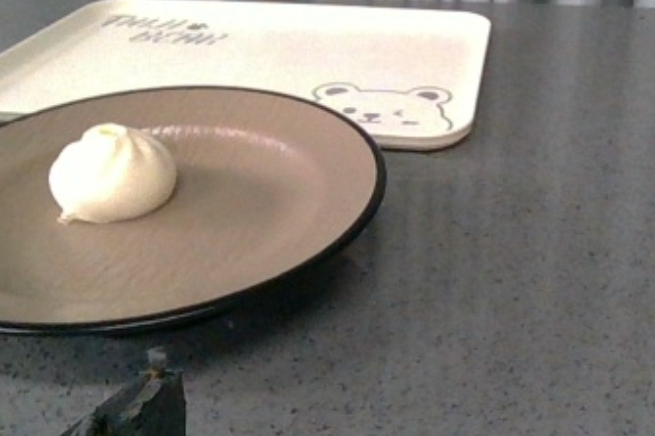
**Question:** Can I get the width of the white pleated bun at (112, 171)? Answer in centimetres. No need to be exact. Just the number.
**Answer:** 6

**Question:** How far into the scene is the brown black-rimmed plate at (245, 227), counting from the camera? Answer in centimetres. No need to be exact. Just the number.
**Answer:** 37

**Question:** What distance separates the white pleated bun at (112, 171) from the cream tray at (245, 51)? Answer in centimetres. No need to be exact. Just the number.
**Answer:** 31

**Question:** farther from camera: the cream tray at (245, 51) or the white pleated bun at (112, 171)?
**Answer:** cream tray

